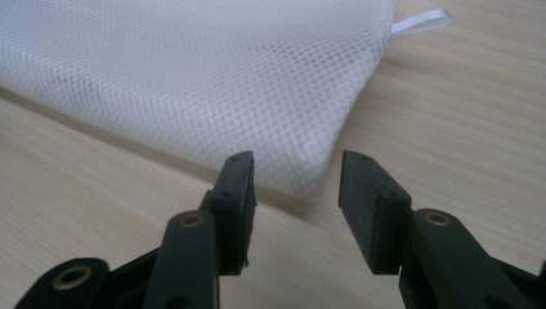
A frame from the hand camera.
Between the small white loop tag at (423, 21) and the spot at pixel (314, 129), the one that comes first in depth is the spot at pixel (314, 129).
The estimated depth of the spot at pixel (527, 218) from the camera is 13.2 cm.
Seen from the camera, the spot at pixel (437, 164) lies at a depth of 14.6 cm.
